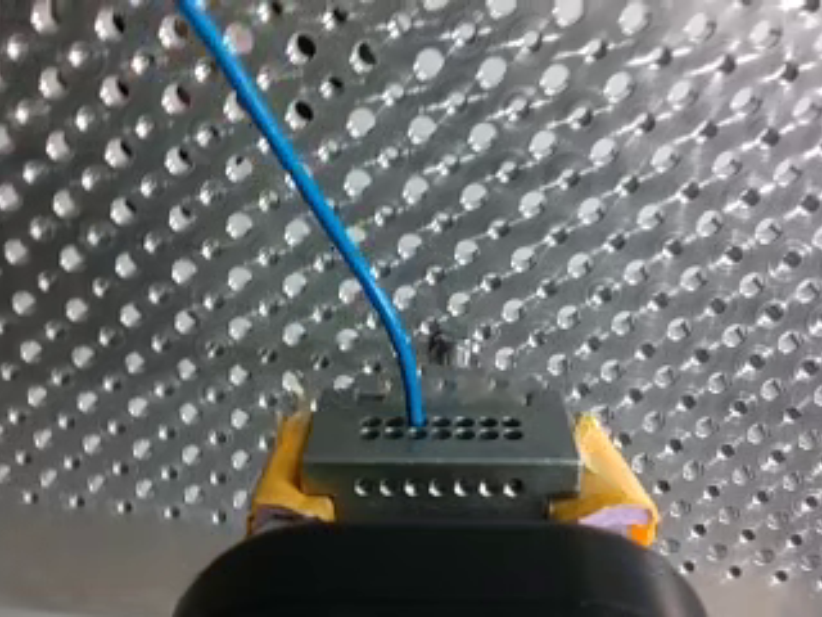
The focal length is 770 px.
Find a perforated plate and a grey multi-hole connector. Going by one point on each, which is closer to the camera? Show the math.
Perforated plate: pixel (648, 186), depth ≈ 25.8 cm
Grey multi-hole connector: pixel (481, 466), depth ≈ 11.4 cm
Compare the depths: 11.4 < 25.8
Answer: grey multi-hole connector
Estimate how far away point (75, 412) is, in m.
0.309
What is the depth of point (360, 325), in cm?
28.6
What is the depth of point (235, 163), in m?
0.263
